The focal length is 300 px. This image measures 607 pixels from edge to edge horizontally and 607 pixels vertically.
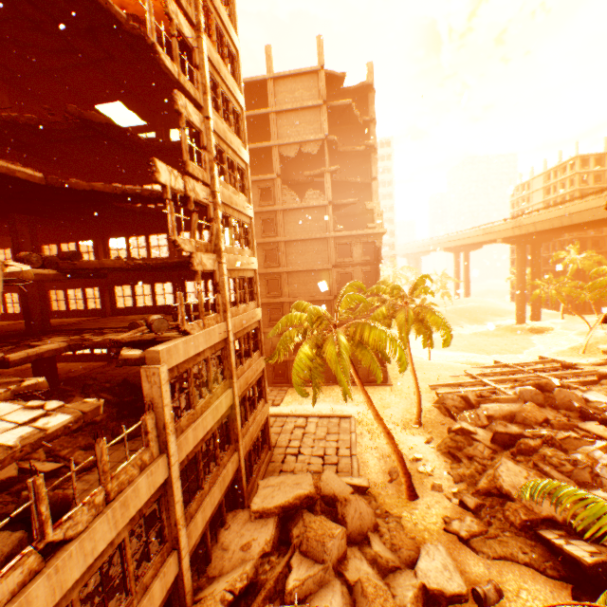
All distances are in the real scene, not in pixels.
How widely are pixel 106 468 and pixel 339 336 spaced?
10080 millimetres

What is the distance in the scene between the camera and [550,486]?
4.86 metres

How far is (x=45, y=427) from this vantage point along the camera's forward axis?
563cm

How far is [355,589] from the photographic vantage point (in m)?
9.22

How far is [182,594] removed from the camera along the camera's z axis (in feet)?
30.3

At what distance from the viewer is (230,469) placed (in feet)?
42.9

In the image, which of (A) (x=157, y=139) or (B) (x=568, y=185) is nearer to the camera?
(A) (x=157, y=139)

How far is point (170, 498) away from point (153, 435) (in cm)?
214

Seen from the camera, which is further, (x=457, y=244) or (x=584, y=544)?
(x=457, y=244)

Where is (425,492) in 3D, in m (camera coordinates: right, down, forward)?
(6.09, 9.45, 15.16)

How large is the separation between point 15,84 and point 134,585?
20.8 m

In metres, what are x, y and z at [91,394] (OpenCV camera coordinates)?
(-8.09, 3.46, 11.59)

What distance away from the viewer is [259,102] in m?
33.4

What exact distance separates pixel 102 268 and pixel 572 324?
71408mm

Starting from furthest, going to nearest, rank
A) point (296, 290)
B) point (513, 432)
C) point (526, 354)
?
point (526, 354) > point (296, 290) > point (513, 432)

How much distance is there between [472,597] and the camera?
10305 mm

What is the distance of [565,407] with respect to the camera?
21.5 metres

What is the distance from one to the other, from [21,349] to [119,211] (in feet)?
25.3

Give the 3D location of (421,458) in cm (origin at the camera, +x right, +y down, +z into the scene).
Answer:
(674, 885, 1733)

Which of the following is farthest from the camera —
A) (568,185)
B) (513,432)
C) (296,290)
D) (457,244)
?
(457,244)

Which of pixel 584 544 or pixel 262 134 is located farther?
pixel 262 134

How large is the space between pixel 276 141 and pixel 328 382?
81.9ft

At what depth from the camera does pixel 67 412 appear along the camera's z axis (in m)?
6.30
